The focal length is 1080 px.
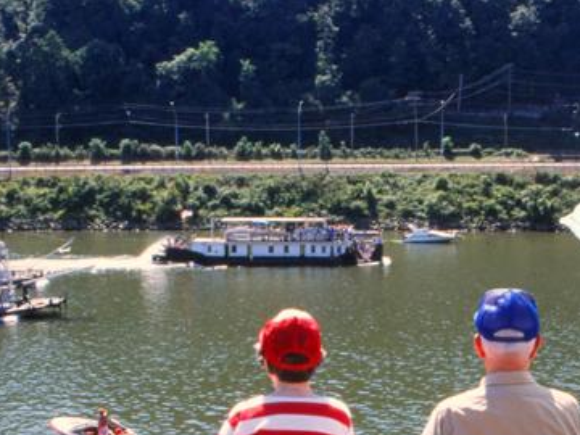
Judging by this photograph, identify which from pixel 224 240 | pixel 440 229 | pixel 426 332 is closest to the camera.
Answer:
pixel 426 332

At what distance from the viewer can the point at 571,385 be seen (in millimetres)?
24220

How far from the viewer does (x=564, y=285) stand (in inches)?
1588

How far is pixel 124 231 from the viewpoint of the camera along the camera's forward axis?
70.1 m

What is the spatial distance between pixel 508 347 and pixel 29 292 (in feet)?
133

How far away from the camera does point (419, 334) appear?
103 ft

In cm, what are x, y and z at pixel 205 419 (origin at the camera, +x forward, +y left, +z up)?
(2259, 176, -423)

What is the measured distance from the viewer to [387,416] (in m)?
22.2

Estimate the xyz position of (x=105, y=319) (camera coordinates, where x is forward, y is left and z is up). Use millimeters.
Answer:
(36314, 6088, -3412)

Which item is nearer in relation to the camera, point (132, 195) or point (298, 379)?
point (298, 379)

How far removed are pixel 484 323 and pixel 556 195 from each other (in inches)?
2642

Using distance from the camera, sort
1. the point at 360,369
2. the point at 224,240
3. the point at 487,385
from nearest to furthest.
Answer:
1. the point at 487,385
2. the point at 360,369
3. the point at 224,240

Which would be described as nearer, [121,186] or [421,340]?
[421,340]

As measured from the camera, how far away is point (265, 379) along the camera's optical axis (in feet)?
86.9

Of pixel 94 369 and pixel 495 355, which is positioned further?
pixel 94 369

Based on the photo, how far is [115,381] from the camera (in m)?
26.8

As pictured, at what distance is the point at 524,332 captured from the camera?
4.64 m

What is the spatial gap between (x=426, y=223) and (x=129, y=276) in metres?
25.4

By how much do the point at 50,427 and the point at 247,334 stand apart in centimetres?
1166

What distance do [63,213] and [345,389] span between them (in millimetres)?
50602

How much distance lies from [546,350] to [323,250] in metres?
23.3

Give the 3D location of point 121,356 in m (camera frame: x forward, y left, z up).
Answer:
(29.87, 4.58, -3.83)

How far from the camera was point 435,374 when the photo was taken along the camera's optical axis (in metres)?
26.0
